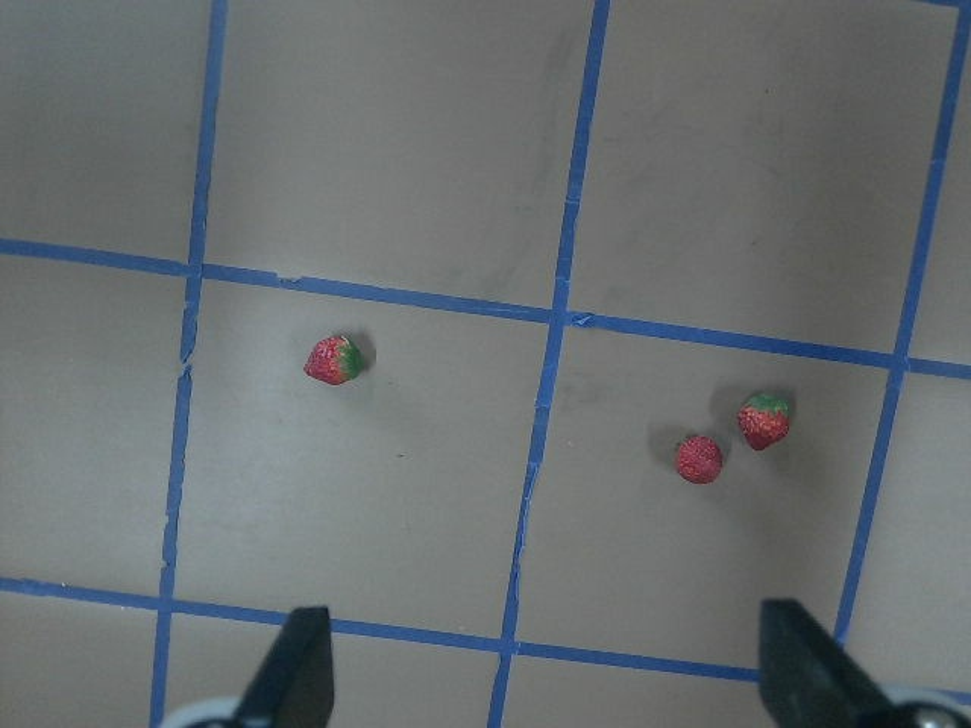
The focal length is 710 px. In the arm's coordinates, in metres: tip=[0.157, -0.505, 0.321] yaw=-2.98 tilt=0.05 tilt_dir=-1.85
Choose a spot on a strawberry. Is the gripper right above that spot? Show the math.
Strawberry: pixel (763, 416)
Going straight down, the gripper lands at: (501, 421)
Gap right in the picture ≈ 0.169 m
Gap up in the picture ≈ 0.002 m
Picture right, in the arm's axes = (cos(yaw), sin(yaw)) = (cos(-2.98), sin(-2.98)) = (-0.987, -0.161)
Picture up, in the arm's axes = (-sin(yaw), cos(yaw)) = (0.161, -0.987)
Move = gap right × picture right + gap up × picture up = 0.169 × (-0.987, -0.161) + 0.002 × (0.161, -0.987) = (-0.166, -0.029) m
Target = tip + move = (0.157, -0.505) + (-0.166, -0.029) = (-0.009, -0.534) m
Distance to move = √((-0.166)² + (-0.029)²) = 0.169 m
Lined up (within 0.02 m)? 0.169 ≥ 0.02, so no
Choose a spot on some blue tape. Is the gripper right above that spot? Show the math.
Blue tape: pixel (163, 674)
Going straight down, the gripper lands at: (501, 421)
Gap right in the picture ≈ -0.244 m
Gap up in the picture ≈ -0.175 m
Picture right, in the arm's axes = (cos(yaw), sin(yaw)) = (cos(-2.98), sin(-2.98)) = (-0.987, -0.161)
Picture up, in the arm's axes = (-sin(yaw), cos(yaw)) = (0.161, -0.987)
Move = gap right × picture right + gap up × picture up = -0.244 × (-0.987, -0.161) + (-0.175) × (0.161, -0.987) = (0.213, 0.212) m
Target = tip + move = (0.157, -0.505) + (0.213, 0.212) = (0.370, -0.293) m
Distance to move = √(0.213² + 0.212²) = 0.301 m
Lined up (within 0.02 m)? 0.301 ≥ 0.02, so no
